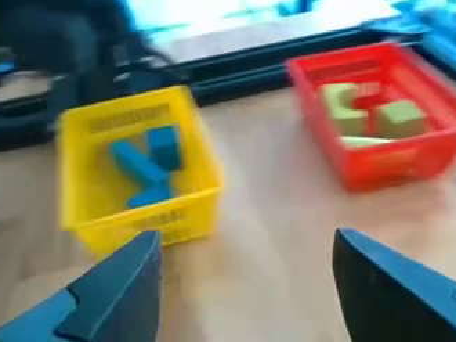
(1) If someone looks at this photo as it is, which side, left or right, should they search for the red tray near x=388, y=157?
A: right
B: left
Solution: A
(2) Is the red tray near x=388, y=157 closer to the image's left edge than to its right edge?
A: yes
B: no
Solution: B
